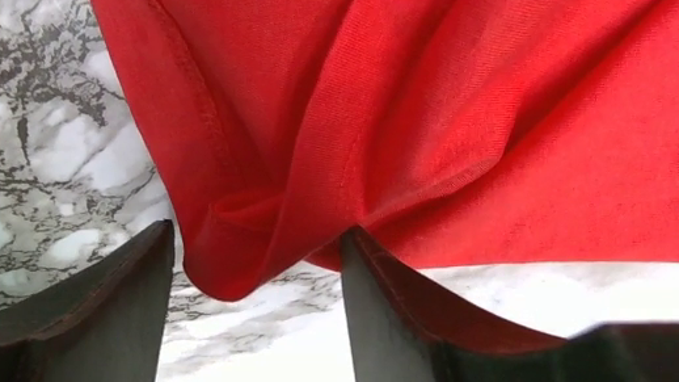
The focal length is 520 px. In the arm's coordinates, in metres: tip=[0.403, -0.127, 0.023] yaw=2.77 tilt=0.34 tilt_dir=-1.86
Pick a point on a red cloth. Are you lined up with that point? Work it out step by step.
Red cloth: pixel (426, 46)
Spot straight below the gripper: (255, 232)
Gap right in the image ≈ 0.042 m
Gap up in the image ≈ 0.055 m
Image right, in the arm's axes = (cos(yaw), sin(yaw)) = (cos(2.77), sin(2.77)) = (-0.932, 0.363)
Image up, in the arm's axes = (-sin(yaw), cos(yaw)) = (-0.363, -0.932)
Move = gap right · image right + gap up · image up = 0.042 · (-0.932, 0.363) + 0.055 · (-0.363, -0.932) = (-0.059, -0.036) m
New position = tip + move = (0.403, -0.127) + (-0.059, -0.036) = (0.344, -0.163) m
Distance to move = √((-0.059)² + (-0.036)²) = 0.069 m
Lined up (within 0.02 m)? 0.069 ≥ 0.02, so no
